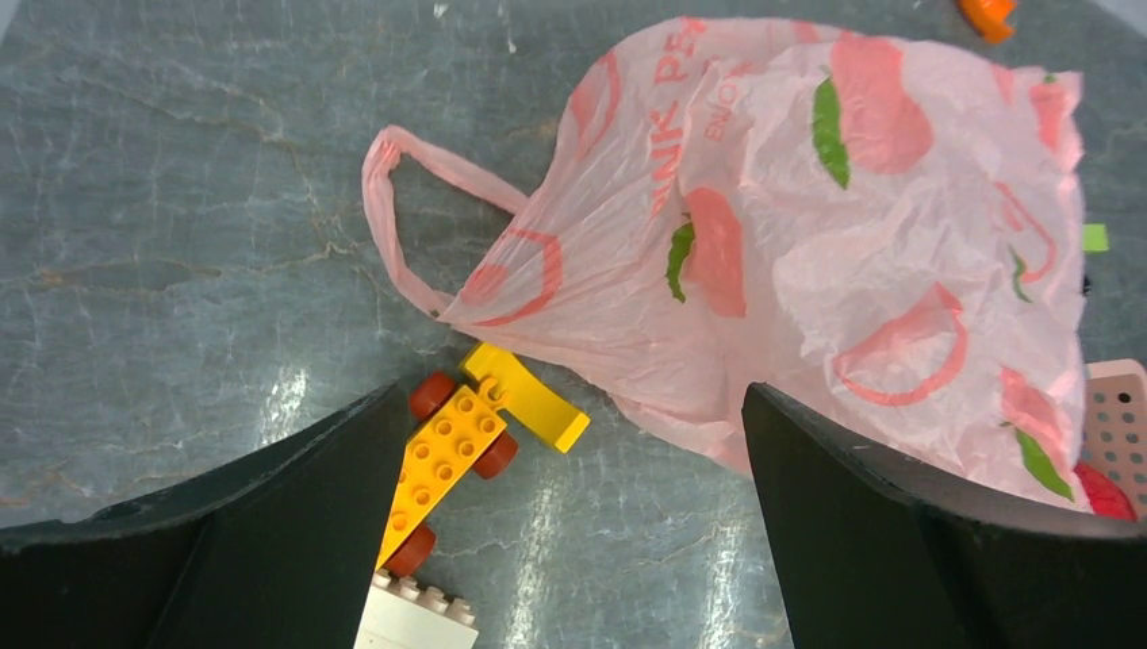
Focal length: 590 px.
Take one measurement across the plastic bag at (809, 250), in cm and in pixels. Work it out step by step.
Actual size ≈ 39.2 cm
Edge pixels: (363, 200), (1080, 281)
Size in the image = √((1080 - 363)² + (281 - 200)²) = 722 px
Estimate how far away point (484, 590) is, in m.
0.324
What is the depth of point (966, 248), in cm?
25.0
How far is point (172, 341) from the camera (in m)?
0.287
